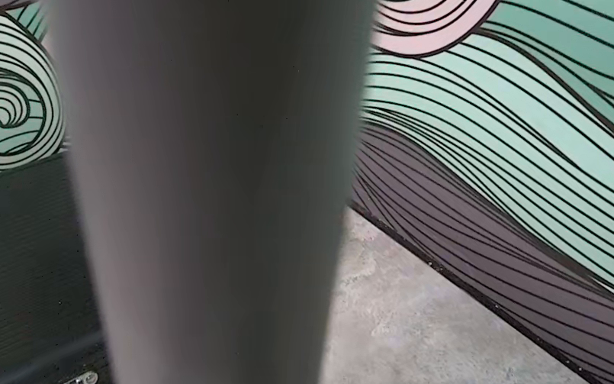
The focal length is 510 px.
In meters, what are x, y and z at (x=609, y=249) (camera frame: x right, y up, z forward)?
(0.194, -0.033, 0.385)

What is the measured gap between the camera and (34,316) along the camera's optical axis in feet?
1.045

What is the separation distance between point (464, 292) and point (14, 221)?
14.69 inches

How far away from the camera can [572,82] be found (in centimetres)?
36.2

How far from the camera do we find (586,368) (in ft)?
1.396

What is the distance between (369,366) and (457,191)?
15.2cm

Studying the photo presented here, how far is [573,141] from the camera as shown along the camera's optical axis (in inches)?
14.74

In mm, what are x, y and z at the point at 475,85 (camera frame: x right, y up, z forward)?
(121, 76, 408)

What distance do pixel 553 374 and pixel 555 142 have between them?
0.493 ft

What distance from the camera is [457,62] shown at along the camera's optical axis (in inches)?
16.24

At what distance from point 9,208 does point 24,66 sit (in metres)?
0.129

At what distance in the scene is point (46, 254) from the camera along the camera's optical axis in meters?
0.358

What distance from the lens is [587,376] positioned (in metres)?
0.423

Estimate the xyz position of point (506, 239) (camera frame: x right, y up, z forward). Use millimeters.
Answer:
(149, -32, 436)

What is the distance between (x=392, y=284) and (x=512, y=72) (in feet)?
0.593

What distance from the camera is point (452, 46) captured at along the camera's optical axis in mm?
411

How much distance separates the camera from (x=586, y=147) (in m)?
0.370

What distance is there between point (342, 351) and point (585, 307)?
0.564ft
